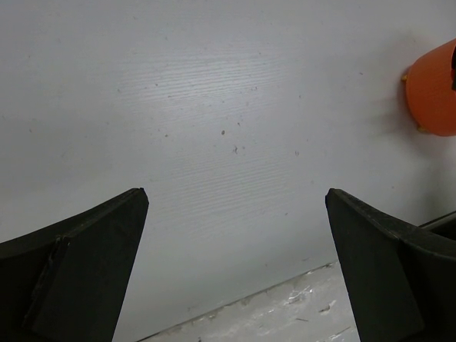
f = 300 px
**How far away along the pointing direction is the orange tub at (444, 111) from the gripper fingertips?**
Roughly 25 centimeters

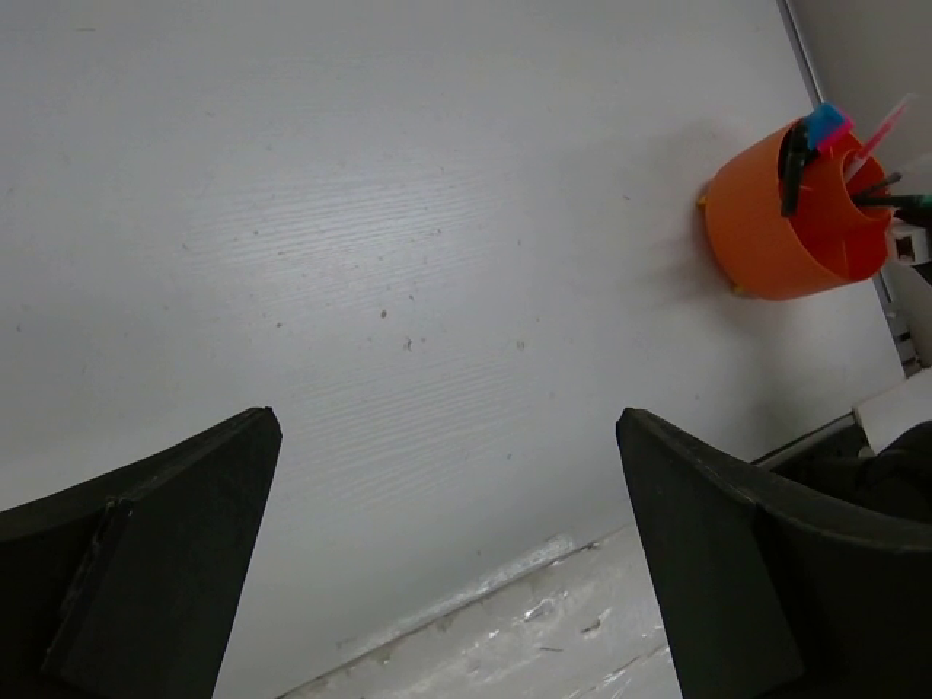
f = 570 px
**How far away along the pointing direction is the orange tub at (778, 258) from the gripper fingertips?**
Roughly 27 centimeters

